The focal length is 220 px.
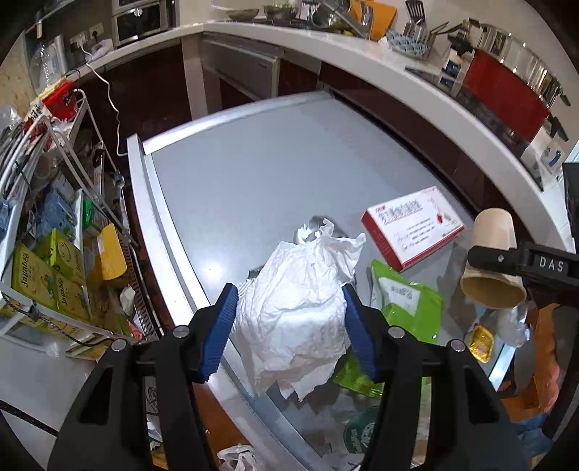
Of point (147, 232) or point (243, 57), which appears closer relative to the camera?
point (147, 232)

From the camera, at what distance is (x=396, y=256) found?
0.612 ft

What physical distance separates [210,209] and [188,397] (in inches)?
7.65

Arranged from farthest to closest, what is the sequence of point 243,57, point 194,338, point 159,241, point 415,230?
point 243,57 > point 415,230 > point 159,241 > point 194,338

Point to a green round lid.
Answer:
(358, 431)

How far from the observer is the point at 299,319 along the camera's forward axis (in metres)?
0.093

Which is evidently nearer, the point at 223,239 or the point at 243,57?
the point at 223,239

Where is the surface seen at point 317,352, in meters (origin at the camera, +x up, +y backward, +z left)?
(-0.054, -0.093, -0.014)

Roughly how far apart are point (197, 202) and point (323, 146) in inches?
7.19

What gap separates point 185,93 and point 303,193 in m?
1.170

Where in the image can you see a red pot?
(507, 97)

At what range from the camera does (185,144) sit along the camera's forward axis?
0.270 meters

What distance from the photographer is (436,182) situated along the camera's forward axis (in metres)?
0.279

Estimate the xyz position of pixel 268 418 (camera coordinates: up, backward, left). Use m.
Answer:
(-0.137, -0.126, 0.014)

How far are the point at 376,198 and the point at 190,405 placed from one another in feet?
0.847

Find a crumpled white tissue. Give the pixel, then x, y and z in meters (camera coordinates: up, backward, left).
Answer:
[300,311], at (-0.033, -0.096, -0.006)

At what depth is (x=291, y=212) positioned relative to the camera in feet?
0.734

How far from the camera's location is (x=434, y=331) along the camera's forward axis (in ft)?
0.510

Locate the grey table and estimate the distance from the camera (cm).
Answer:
[253, 180], 24.2 cm

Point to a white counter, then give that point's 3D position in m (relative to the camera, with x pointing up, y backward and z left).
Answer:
(398,83), at (0.221, -0.236, -0.160)

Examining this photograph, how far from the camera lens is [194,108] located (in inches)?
41.22

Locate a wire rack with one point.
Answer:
[54, 217]

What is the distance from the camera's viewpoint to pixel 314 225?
0.218 m
